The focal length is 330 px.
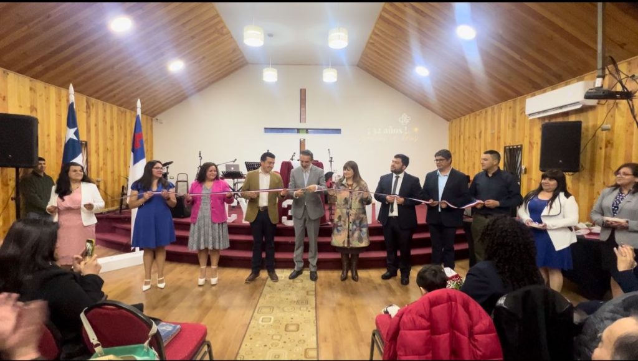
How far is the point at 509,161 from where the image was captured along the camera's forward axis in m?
6.53

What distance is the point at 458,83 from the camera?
6738 millimetres

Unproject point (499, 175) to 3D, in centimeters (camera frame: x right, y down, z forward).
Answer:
(210, -6, 379)

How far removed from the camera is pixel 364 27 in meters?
2.34

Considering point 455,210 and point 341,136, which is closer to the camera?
point 455,210

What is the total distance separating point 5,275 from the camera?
1512 millimetres

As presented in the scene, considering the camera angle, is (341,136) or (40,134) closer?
(40,134)

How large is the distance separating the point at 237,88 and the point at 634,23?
8058 mm

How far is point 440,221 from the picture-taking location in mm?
3879

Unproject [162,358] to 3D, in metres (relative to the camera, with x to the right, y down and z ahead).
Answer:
(-0.61, 0.70, 1.28)

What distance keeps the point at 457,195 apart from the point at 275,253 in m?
2.72

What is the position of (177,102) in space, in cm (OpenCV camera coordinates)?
(-392, -217, 906)

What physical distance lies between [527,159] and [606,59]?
8.04 ft

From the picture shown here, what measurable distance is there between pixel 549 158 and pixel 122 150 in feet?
28.6

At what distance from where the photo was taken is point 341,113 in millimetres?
9047

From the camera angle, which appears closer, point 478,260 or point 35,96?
point 478,260

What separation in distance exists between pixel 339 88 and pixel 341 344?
8509mm

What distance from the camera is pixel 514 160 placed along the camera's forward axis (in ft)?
20.9

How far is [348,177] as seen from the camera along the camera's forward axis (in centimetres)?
410

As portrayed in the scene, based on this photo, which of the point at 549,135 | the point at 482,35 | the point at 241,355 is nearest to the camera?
the point at 241,355

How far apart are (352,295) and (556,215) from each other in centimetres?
221

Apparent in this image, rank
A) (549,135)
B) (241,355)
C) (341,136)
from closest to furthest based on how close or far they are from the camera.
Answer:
(241,355) → (549,135) → (341,136)

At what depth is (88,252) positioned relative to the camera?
2.09m
